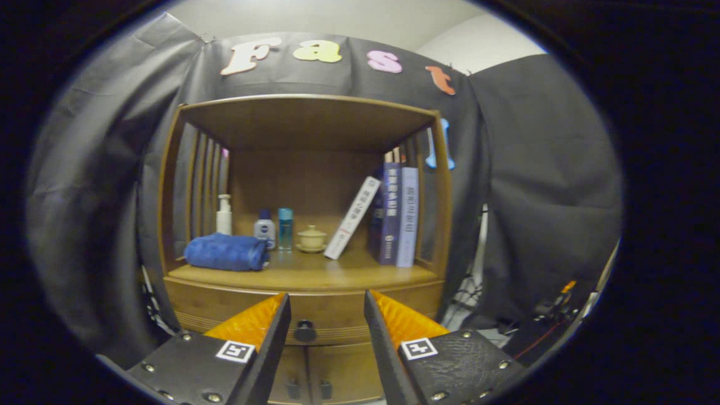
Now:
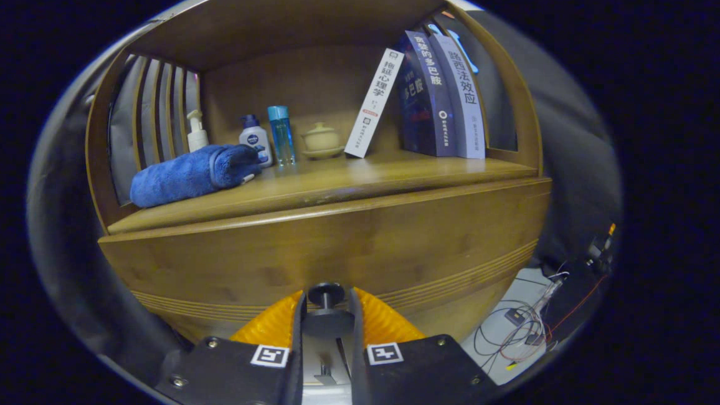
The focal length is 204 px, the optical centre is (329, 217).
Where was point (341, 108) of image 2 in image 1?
[330, 212]
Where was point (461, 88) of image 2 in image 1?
[405, 220]
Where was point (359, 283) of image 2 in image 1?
[318, 322]
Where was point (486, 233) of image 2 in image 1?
hidden
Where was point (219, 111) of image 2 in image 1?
[240, 193]
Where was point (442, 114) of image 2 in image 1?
[388, 238]
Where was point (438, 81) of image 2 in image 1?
[393, 213]
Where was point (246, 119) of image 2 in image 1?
[261, 212]
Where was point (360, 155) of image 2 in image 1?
[334, 258]
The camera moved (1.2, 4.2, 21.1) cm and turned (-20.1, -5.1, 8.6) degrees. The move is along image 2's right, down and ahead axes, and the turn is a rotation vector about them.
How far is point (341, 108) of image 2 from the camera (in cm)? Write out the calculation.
Same point in image 1: (330, 212)
Lens distortion: too large to triangulate
Depth by eye ~ 43.0 cm
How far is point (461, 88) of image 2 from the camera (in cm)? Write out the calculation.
Same point in image 1: (405, 220)
Lens distortion: too large to triangulate
Depth by eye ~ 18.1 cm
